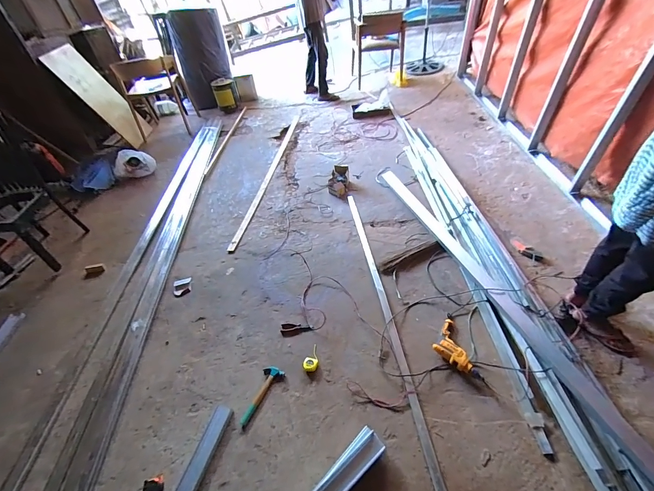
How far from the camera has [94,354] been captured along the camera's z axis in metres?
1.581

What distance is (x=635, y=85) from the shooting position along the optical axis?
58.76 inches

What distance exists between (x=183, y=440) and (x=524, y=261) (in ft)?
6.398

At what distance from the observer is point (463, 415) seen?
1272mm

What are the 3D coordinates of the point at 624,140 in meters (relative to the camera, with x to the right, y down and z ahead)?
(1.589, -0.561, 1.648)

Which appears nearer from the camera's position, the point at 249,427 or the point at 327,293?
the point at 249,427

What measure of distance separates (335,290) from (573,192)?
172.9 cm

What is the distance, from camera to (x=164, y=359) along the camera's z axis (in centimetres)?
155.0

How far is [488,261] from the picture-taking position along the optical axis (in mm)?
1717

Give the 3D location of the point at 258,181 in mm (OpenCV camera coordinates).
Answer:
(-559, -521, 2549)

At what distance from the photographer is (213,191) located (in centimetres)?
245.7

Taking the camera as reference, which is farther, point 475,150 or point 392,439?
point 475,150

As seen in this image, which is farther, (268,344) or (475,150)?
(475,150)

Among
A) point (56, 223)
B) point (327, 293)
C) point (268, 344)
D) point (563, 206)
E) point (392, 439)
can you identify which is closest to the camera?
point (392, 439)

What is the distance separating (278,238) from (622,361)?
1.877 metres

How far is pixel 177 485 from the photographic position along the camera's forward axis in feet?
3.837

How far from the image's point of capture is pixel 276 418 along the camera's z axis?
4.333 ft

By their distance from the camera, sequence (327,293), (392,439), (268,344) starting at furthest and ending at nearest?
(327,293) → (268,344) → (392,439)

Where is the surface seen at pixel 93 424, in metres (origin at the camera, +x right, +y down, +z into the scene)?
(-1.019, 0.785, 1.338)

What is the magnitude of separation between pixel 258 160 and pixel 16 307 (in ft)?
6.163

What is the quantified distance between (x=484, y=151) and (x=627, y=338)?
5.315ft

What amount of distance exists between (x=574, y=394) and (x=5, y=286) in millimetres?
3136

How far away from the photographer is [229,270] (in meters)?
1.908
